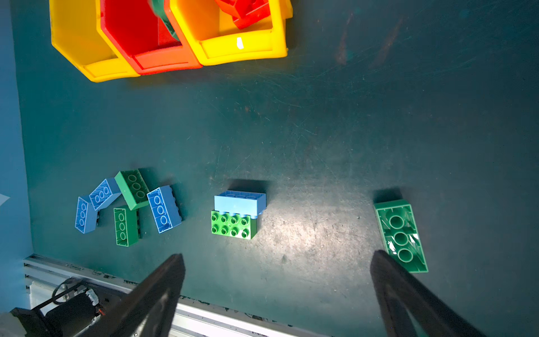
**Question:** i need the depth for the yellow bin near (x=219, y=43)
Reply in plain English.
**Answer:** The yellow bin near (x=219, y=43) sits 8.9in from the camera.

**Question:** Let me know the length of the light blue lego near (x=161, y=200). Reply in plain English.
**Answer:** The true length of the light blue lego near (x=161, y=200), not its pixel size, is 2.6in.

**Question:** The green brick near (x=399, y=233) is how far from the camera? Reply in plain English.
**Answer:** The camera's distance to the green brick near (x=399, y=233) comes out to 7.5in.

